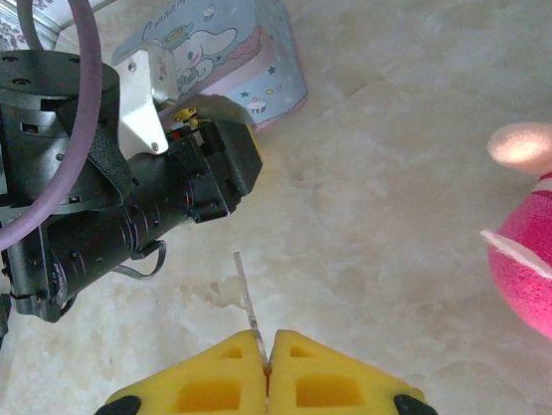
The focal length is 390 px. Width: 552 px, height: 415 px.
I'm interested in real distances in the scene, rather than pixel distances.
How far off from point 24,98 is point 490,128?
0.829 feet

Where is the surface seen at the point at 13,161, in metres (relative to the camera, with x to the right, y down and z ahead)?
(-0.109, -0.019, 0.156)

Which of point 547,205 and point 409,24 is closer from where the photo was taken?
point 547,205

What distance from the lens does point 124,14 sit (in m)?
0.577

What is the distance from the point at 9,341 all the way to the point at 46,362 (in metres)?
0.103

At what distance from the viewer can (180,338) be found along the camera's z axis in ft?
1.105

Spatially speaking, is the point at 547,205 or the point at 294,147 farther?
the point at 294,147

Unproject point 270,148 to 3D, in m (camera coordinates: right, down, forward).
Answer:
(-0.005, -0.052, 0.341)

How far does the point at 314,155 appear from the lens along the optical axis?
31.3 centimetres

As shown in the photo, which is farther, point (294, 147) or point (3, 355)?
point (3, 355)

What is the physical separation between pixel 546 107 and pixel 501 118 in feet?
0.075

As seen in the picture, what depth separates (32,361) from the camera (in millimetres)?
453

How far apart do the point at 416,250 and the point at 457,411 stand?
9.2 centimetres

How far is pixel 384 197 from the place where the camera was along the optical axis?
0.272 m

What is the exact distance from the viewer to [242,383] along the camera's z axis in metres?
0.068

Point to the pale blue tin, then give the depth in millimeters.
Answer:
(231,43), 288 millimeters

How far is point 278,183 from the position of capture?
0.325 m

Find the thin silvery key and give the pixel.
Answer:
(247, 298)

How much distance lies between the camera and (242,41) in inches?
11.12
